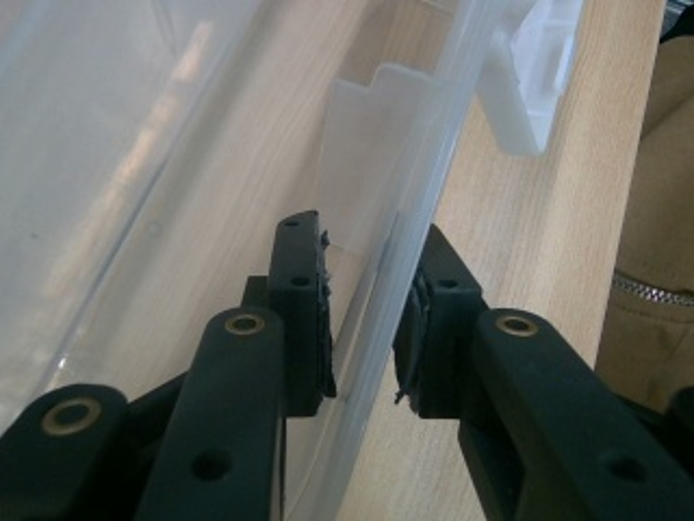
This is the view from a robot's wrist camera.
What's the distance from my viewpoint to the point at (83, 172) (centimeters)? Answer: Somewhere near 17.2 centimeters.
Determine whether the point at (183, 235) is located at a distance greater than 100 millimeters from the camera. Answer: yes
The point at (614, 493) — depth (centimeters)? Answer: It's 4.2 centimeters away.
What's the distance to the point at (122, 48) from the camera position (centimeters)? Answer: That's 18.7 centimeters.
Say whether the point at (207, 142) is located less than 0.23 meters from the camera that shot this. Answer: yes
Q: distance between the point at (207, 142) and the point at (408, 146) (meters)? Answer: They're about 0.119 meters apart.
